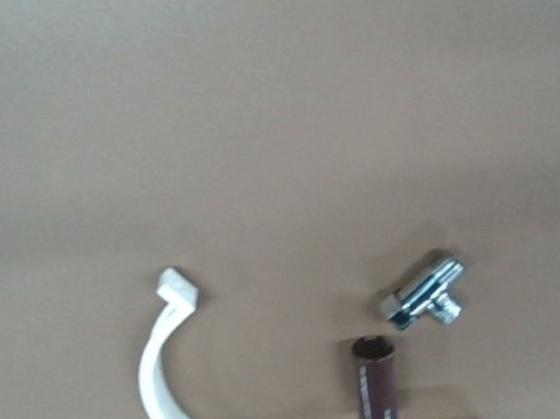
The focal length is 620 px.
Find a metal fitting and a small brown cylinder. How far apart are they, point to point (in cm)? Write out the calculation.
Metal fitting: at (424, 294), depth ≈ 39.7 cm
Small brown cylinder: at (375, 353), depth ≈ 41.1 cm
Difference across the image ≈ 5.1 cm
Depth difference = 41.1 − 39.7 = 1.4 cm
Total distance = √(difference across the image² + depth difference²) = √(5.1² + 1.4²) = 5.3 cm
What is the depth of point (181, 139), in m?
0.368
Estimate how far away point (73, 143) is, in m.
0.365
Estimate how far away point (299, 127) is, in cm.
36.8
